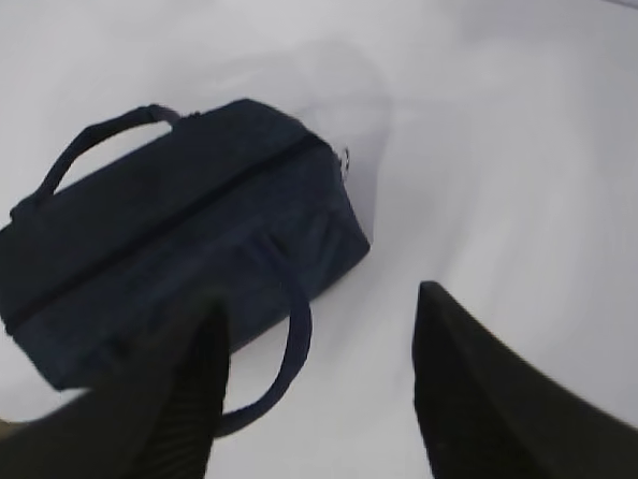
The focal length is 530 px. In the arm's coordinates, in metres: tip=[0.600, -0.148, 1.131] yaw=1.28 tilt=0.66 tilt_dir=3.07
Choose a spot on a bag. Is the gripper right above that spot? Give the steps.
Bag: pixel (180, 241)
Going straight down, the gripper lands at: (376, 322)
Error right in the picture ≈ -0.112 m
Error up in the picture ≈ 0.050 m
Picture right, in the arm's axes = (cos(yaw), sin(yaw)) = (cos(1.28), sin(1.28)) = (0.287, 0.958)
Picture up, in the arm's axes = (-sin(yaw), cos(yaw)) = (-0.958, 0.287)
Move = error right · picture right + error up · picture up = -0.112 · (0.287, 0.958) + 0.050 · (-0.958, 0.287) = (-0.080, -0.093) m
New position = tip + move = (0.600, -0.148) + (-0.080, -0.093) = (0.520, -0.241) m
Length of the move = √((-0.080)² + (-0.093)²) = 0.123 m
Lined up (within 0.02 m)? 0.123 ≥ 0.02, so no
